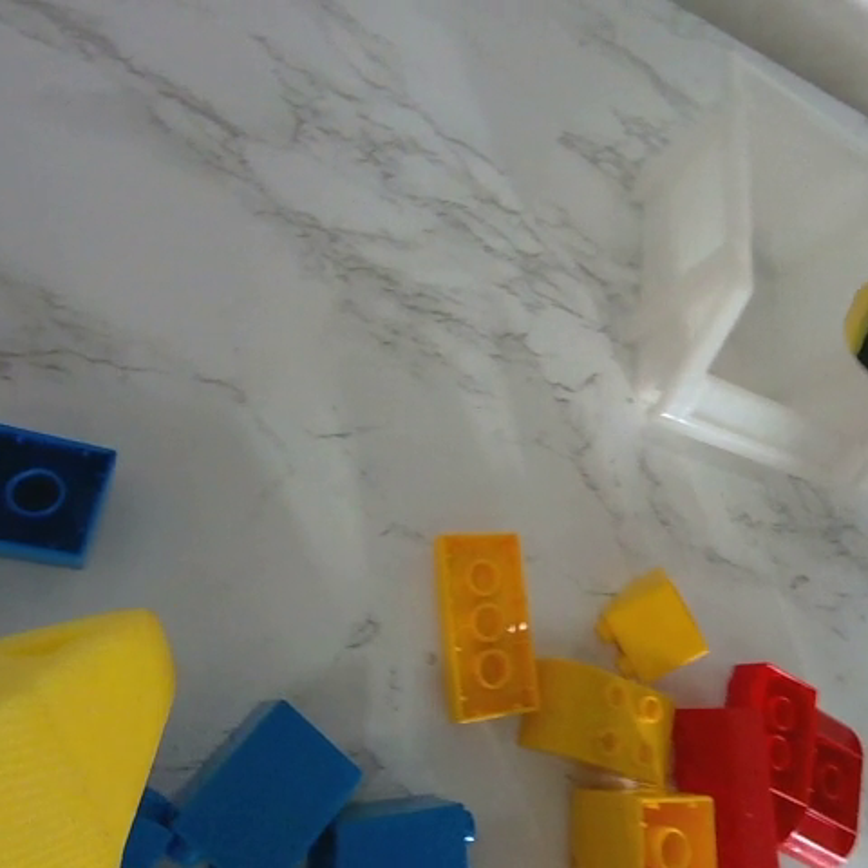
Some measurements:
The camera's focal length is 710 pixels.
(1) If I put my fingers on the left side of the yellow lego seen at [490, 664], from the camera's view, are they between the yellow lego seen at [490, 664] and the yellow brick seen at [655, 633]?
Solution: No.
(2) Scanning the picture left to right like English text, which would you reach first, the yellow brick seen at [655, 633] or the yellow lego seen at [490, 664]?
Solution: The yellow lego.
